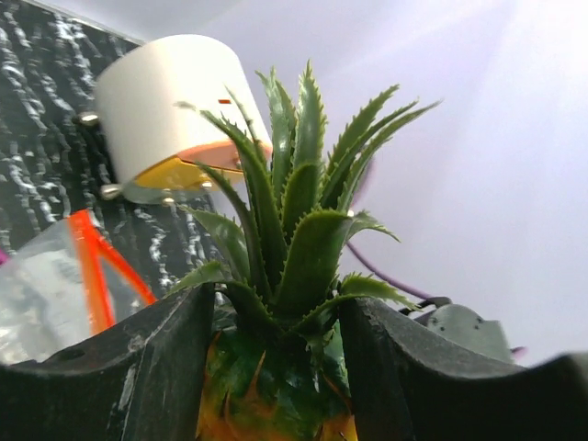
Say the depth of the point at (230, 399). (in mm) -> 115 mm
Which of these two is further from the camera: the point at (540, 256), the point at (344, 186)? -> the point at (540, 256)
Which sits in front relative to the camera, the point at (152, 182) or the point at (412, 80)? -> the point at (152, 182)
Which of the two, the point at (542, 179) or the point at (300, 235), is further from the camera? -> the point at (542, 179)
